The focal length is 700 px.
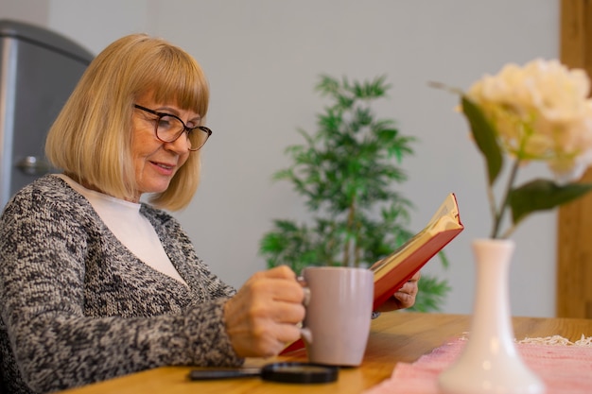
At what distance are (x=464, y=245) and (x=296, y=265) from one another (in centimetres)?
85

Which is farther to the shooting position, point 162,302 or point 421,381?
point 162,302

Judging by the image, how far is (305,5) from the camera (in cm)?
378

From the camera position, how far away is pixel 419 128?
11.5ft

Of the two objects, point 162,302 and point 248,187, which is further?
point 248,187

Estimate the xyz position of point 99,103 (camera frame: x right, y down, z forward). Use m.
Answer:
(-0.37, -0.17, 1.31)

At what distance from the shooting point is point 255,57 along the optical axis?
3844 millimetres

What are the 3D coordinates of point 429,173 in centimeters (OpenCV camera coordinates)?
(66, -12, 348)

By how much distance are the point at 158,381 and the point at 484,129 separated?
43cm

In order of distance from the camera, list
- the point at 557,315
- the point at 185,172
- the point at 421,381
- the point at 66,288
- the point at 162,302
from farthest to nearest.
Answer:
the point at 557,315, the point at 185,172, the point at 162,302, the point at 66,288, the point at 421,381

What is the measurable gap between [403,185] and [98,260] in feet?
8.09

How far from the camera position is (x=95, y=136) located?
1291 mm

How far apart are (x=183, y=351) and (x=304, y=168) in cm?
263

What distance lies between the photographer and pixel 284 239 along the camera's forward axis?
10.6 feet

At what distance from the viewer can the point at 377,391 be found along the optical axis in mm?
693

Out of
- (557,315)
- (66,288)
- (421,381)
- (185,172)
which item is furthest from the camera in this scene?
(557,315)

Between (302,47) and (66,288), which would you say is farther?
(302,47)

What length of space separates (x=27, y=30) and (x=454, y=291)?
225 centimetres

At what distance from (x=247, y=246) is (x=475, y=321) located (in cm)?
317

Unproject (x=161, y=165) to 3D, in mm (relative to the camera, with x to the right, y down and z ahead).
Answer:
(-271, -63, 1417)

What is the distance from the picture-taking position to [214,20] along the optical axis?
392 centimetres

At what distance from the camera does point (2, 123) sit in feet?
9.15

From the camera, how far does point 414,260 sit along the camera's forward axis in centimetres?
98
